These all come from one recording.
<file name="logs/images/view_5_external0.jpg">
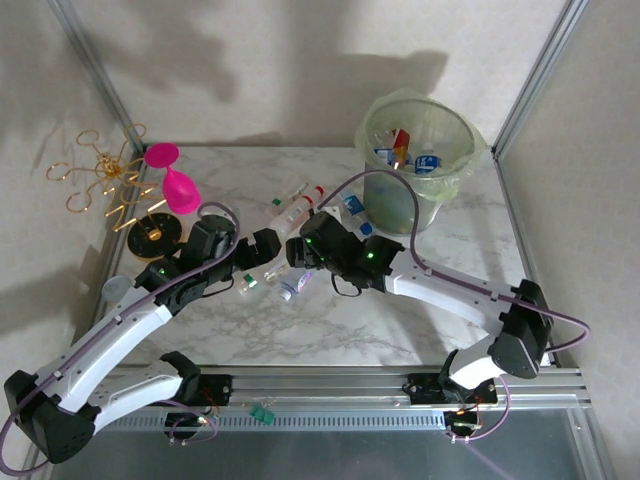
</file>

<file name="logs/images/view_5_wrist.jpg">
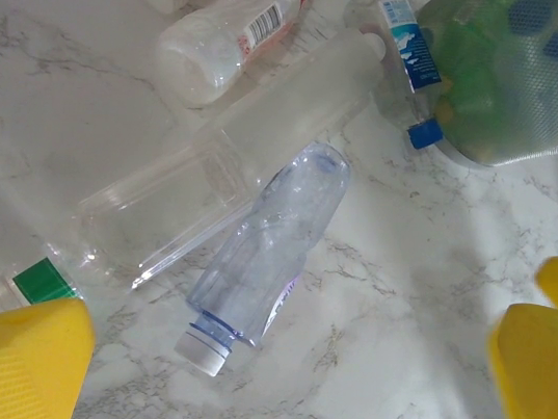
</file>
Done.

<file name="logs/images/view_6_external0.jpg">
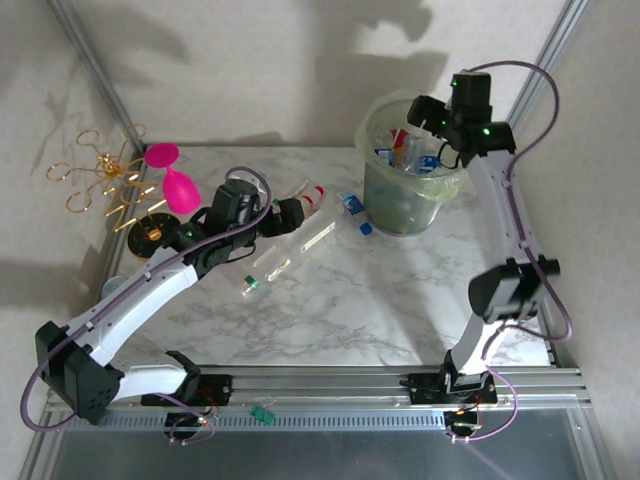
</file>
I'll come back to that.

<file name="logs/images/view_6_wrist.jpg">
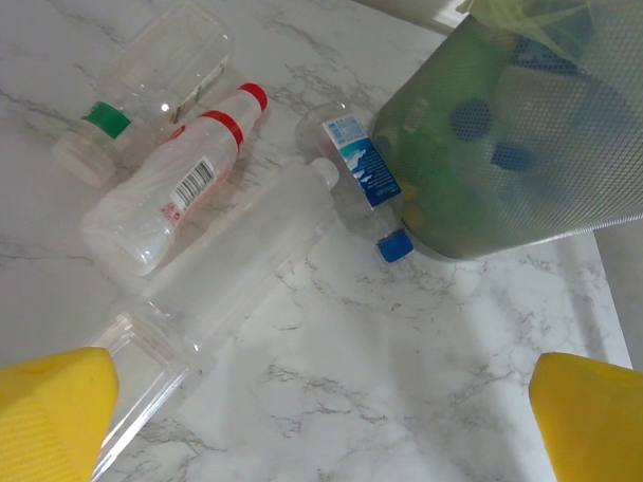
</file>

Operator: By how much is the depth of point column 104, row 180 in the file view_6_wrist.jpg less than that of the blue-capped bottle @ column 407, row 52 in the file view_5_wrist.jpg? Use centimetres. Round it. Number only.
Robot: 7
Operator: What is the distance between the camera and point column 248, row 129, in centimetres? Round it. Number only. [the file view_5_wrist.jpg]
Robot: 28
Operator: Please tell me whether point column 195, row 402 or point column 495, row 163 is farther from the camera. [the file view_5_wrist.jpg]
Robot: point column 495, row 163
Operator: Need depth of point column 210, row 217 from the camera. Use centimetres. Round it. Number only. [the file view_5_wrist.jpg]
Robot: 25
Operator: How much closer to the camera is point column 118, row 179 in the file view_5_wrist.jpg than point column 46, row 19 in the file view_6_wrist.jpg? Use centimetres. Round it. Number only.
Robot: 5
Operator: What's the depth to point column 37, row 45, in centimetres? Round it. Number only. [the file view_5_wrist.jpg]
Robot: 27
